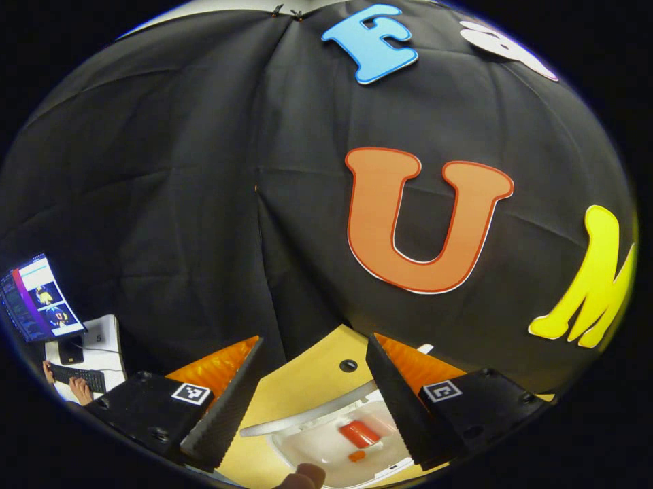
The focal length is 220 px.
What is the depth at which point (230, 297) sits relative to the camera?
66.4 centimetres

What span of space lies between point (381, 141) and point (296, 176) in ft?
0.717

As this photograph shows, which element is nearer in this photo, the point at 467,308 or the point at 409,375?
the point at 409,375

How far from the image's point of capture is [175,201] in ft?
1.591

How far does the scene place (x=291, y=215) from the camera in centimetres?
52.0

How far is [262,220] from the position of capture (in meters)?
0.594

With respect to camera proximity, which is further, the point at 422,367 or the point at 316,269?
the point at 316,269

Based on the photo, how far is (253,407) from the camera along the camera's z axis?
0.378m

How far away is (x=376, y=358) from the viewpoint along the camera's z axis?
0.392ft

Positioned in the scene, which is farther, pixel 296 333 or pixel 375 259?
pixel 296 333

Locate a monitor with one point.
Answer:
[39,299]

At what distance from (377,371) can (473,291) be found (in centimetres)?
30.1

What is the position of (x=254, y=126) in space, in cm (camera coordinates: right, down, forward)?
(-19.8, -37.5, 49.9)

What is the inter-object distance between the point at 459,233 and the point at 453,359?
0.324 metres

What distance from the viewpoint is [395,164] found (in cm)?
34.6

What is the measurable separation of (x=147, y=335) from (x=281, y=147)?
0.901 metres

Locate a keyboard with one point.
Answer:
(77, 375)

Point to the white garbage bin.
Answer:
[322, 448]

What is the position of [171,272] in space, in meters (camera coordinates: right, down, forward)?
(-0.480, 0.094, 0.548)

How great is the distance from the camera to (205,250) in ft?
1.890

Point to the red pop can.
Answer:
[359, 432]
